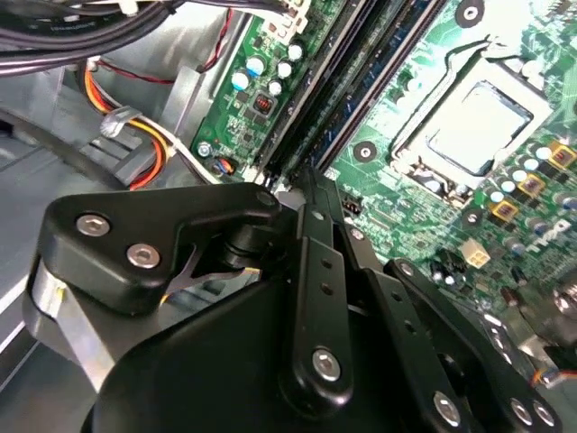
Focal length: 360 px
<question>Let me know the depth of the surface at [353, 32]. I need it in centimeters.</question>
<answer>About 15.3cm from the camera.</answer>
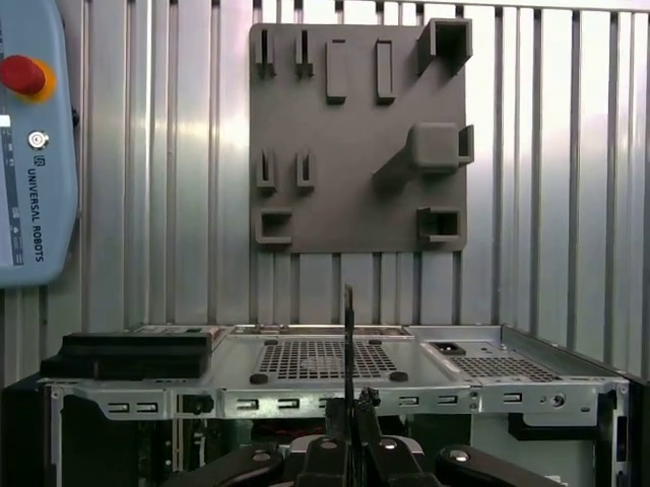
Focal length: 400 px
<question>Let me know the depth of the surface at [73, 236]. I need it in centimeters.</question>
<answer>About 37.5cm from the camera.</answer>
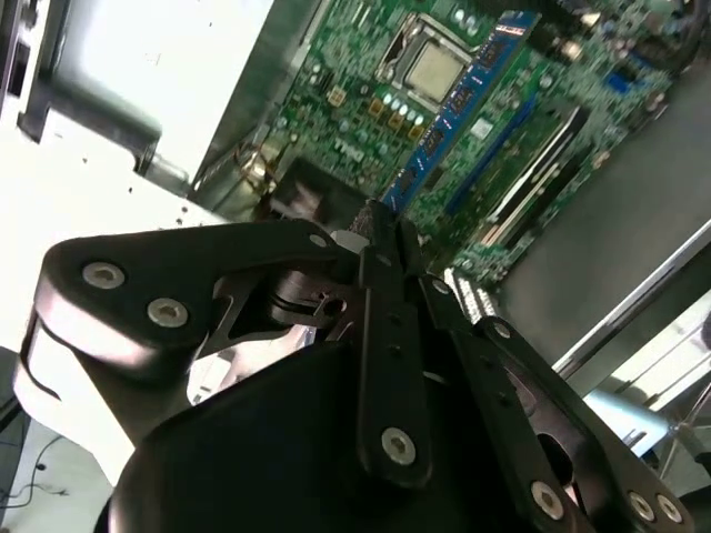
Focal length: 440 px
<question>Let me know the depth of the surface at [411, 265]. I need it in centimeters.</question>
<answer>About 13.9cm from the camera.</answer>
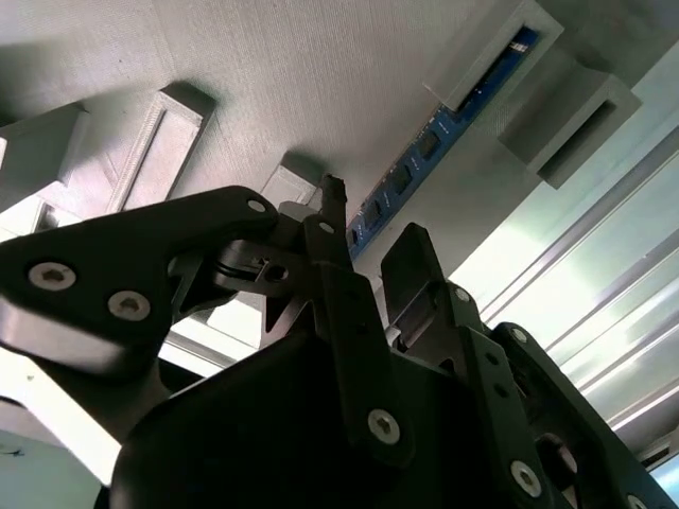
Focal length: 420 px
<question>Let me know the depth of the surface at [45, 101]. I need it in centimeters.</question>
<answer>About 15.2cm from the camera.</answer>
